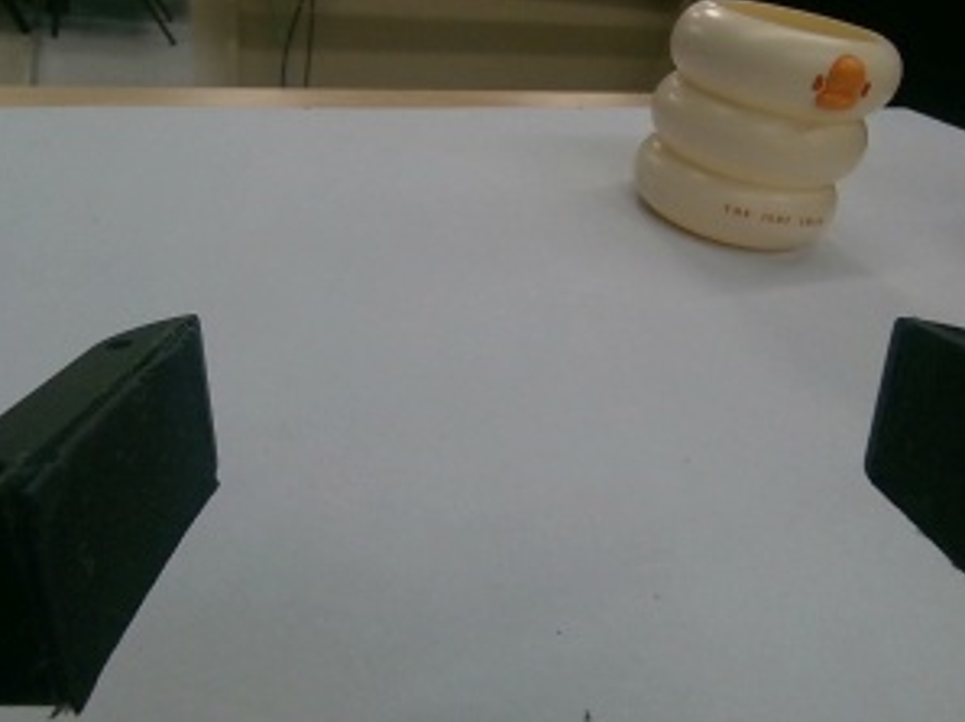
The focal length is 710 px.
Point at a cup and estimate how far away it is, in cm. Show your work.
Pixel: (769, 124)
Opposite edges: (656, 95), (861, 156)
Apparent size = sqrt((861 - 656)**2 + (156 - 95)**2) = 214 px
Physical size ~ 9.8 cm
Distance = focal length * physical size / apparent size = 710 * 9.8 / 214 = 32.5 cm
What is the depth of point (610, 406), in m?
0.233
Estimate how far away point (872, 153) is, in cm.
53.0
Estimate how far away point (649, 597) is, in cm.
17.2
